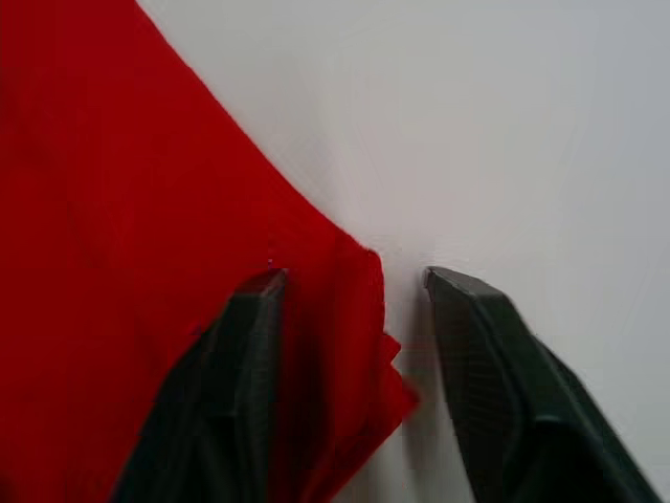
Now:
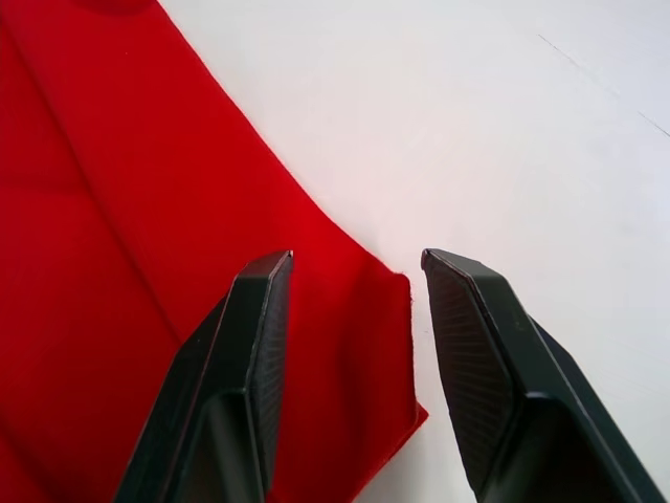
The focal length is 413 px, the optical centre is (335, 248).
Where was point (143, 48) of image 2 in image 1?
out of view
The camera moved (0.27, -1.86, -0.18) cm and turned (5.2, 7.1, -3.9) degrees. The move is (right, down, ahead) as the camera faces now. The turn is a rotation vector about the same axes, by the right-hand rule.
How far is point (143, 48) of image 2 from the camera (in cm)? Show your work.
Same point in image 1: out of view, so can't triangulate
Depth by eye: about 14.6 cm
